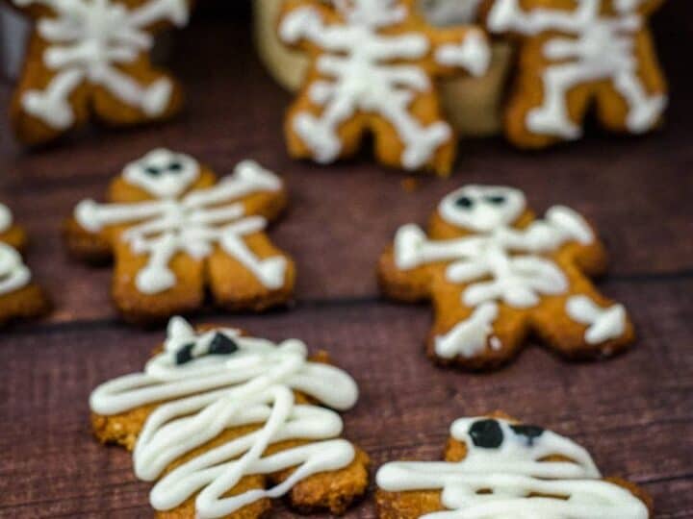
How much farther point (265,55) is than point (338,287) from the camera: 5 in.
By my estimate, the skeleton gingerbread cookie at (506,479) is 17 in from the camera.
The photo places the gingerbread cookie at (235,427) at a depth of 18 in.
The range from the camera to point (298,441) is 18 in.
The distance between the camera and point (81,342) comes out to 20 in.
The distance of the gingerbread cookie at (235,427) from the skeleton gingerbread cookie at (506,479) is about 3 in.
